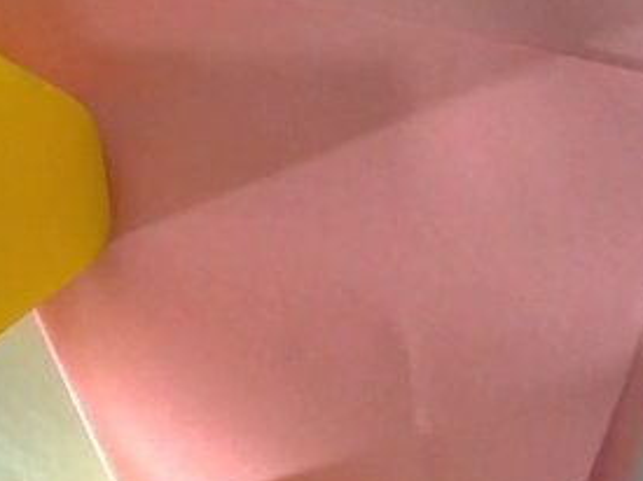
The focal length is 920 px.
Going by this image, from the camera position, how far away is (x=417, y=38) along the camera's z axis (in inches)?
3.19

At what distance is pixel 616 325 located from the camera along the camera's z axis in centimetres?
7.8

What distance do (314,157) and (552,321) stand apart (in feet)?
0.081

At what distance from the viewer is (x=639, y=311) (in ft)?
0.253

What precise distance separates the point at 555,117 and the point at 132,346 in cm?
4.6

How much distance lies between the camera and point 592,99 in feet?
0.252

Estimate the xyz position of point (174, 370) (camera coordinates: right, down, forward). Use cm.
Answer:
(-1.5, 1.3, 9.1)

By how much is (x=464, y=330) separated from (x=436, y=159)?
0.049 feet

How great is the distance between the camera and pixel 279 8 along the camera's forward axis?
0.085m

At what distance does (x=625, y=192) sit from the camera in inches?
3.02

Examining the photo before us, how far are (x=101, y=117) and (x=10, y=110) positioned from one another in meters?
0.016

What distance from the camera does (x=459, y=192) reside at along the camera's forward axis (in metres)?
0.081

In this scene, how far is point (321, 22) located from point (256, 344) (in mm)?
30

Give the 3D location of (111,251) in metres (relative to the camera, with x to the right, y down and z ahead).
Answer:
(-0.022, 0.001, 0.093)

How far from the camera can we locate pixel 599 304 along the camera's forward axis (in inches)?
3.08

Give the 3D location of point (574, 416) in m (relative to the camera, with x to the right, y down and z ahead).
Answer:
(0.020, 0.014, 0.080)

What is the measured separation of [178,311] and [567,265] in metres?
0.036

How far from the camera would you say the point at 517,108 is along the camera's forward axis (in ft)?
0.259
